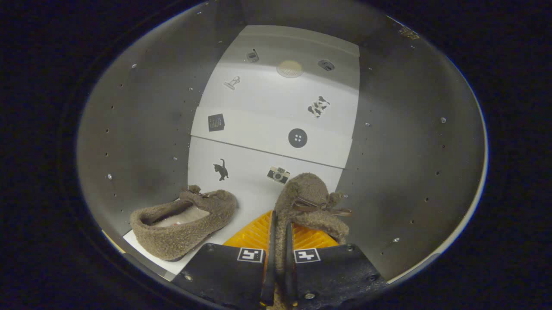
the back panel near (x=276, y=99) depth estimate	267 mm
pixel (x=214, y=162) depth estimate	286 mm
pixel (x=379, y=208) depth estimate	141 mm
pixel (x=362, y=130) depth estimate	241 mm
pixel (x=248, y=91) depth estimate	263 mm
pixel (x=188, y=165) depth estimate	290 mm
